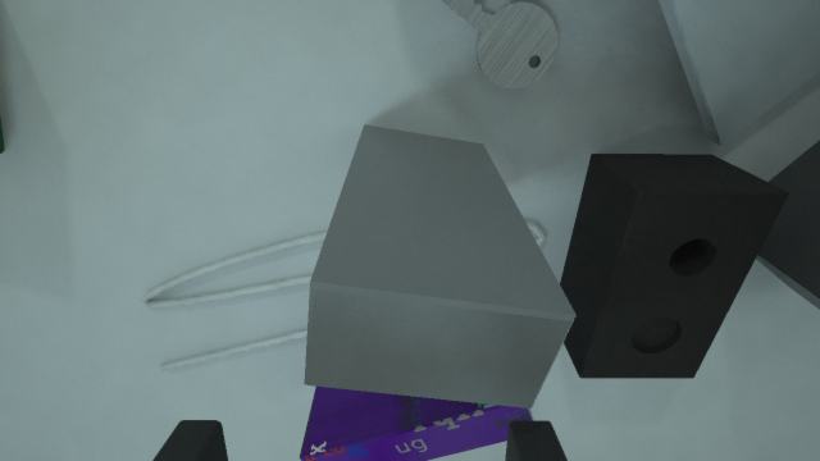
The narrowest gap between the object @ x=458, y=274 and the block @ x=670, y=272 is 4.2 centimetres.
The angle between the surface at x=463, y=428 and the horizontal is 0°.
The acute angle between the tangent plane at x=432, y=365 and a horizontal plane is 0°.
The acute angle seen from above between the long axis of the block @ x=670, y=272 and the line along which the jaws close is 90°.
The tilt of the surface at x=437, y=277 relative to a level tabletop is 90°.
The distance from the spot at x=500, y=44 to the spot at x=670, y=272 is 9.5 centimetres.
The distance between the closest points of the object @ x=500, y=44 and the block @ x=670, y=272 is 3.8 centimetres.
